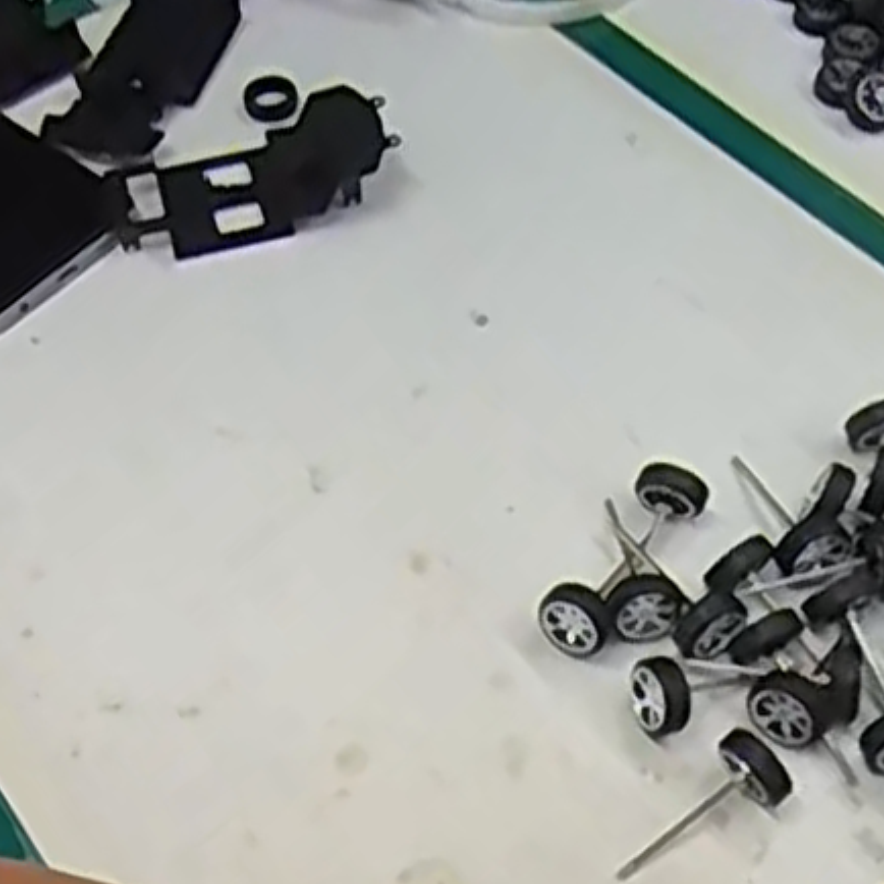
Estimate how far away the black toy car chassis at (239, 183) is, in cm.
45.5
